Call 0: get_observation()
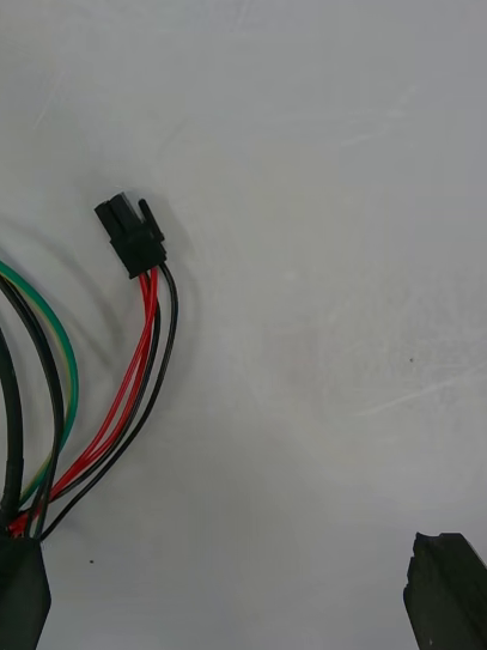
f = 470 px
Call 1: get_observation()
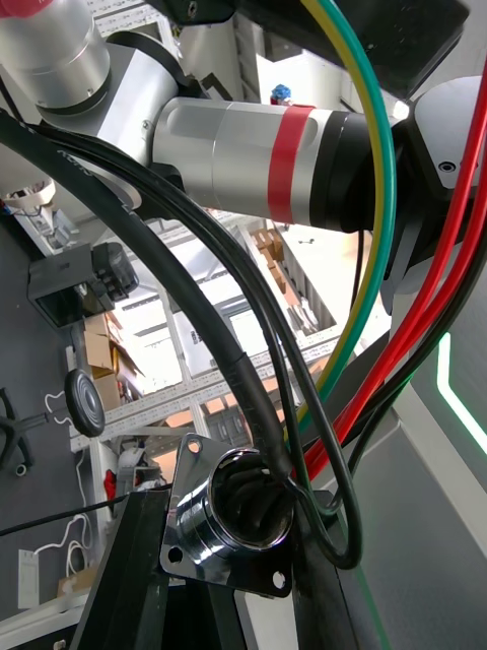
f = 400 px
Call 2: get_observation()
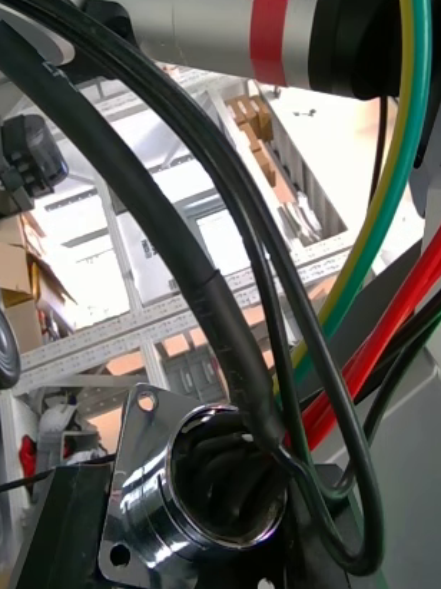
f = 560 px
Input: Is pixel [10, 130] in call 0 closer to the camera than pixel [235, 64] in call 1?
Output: Yes
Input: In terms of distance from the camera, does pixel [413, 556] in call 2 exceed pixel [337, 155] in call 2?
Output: No
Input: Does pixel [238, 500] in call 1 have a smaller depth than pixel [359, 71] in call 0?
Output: Yes
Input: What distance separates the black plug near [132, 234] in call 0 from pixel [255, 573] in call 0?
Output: 17.8 cm
